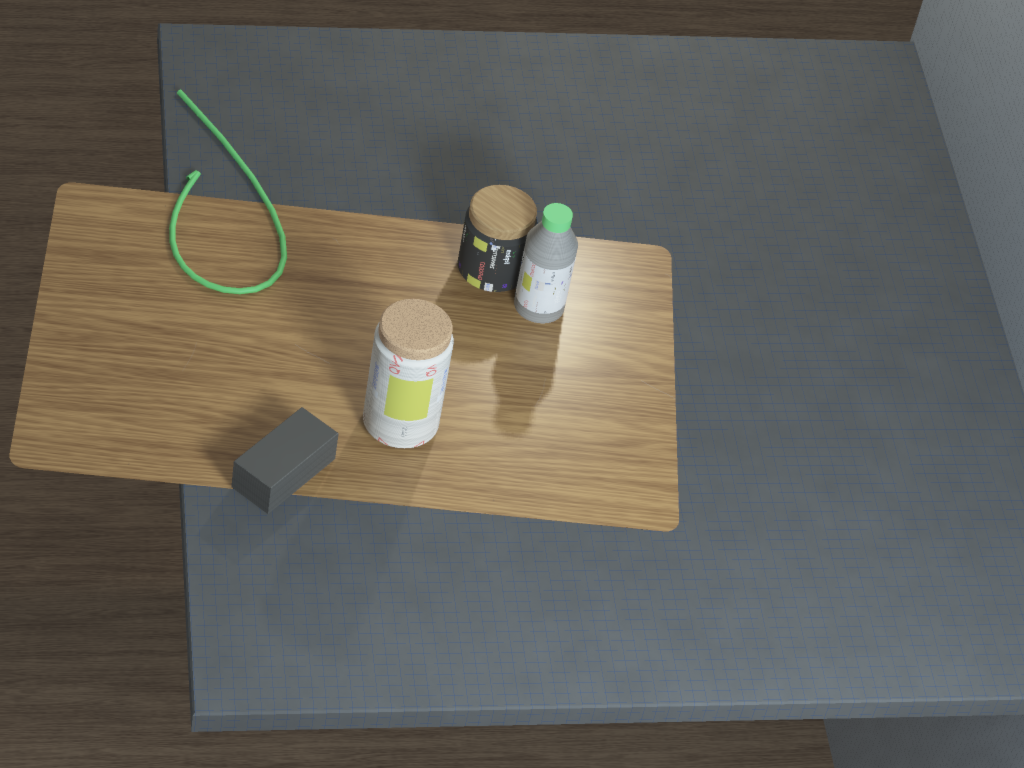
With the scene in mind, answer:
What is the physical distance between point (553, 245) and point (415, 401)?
0.796 feet

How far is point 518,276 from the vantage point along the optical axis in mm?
2932

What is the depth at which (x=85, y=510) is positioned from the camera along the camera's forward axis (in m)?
3.742

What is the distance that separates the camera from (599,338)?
2.920m

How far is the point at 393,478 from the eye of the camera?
275.6 centimetres

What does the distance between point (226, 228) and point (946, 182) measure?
2.696 ft

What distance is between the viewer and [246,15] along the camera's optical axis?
4447mm

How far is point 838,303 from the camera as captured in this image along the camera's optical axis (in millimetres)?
3002

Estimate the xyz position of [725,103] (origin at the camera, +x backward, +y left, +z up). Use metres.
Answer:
(-3.193, -0.245, 0.321)

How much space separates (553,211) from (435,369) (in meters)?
0.245

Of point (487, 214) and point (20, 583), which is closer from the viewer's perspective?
point (487, 214)

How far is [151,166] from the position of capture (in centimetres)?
419.2

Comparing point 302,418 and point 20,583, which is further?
point 20,583

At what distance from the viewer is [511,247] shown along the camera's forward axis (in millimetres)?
2889

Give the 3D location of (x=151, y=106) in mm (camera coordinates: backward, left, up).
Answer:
(-4279, 553, 426)

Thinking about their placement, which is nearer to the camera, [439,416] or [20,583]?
[439,416]

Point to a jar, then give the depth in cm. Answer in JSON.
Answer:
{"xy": [495, 237], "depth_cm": 288.1}

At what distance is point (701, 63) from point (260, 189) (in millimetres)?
571

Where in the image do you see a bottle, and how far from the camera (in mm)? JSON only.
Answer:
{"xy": [547, 266], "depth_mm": 2860}
